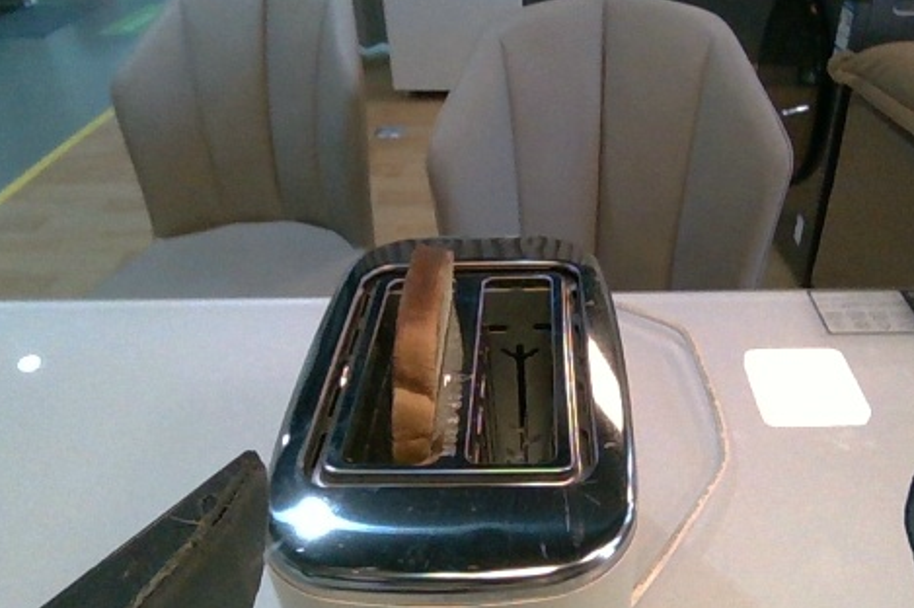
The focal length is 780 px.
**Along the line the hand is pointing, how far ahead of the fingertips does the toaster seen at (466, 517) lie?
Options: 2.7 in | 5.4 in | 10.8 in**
5.4 in

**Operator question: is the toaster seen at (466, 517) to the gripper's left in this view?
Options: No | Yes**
Yes

